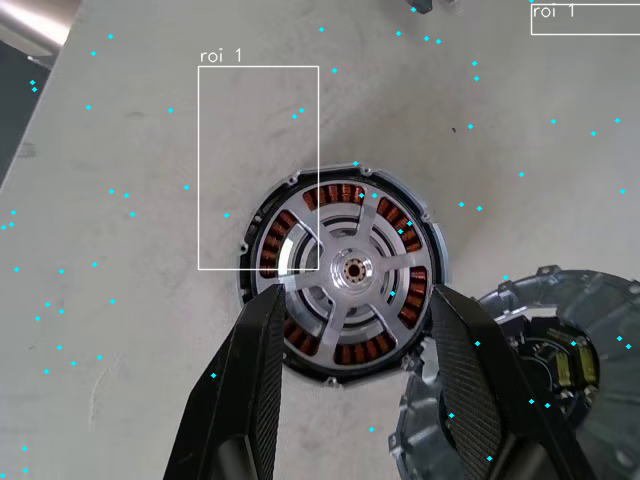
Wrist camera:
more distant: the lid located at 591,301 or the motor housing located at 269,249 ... motor housing
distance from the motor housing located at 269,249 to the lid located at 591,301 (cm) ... 10.1
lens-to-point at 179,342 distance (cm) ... 17.7
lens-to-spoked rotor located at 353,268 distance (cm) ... 14.7
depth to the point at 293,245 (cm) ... 14.6
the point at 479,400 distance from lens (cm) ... 7.0
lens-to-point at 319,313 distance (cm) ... 14.5
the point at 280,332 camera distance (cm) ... 8.8
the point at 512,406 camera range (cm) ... 6.3
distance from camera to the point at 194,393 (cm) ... 6.6
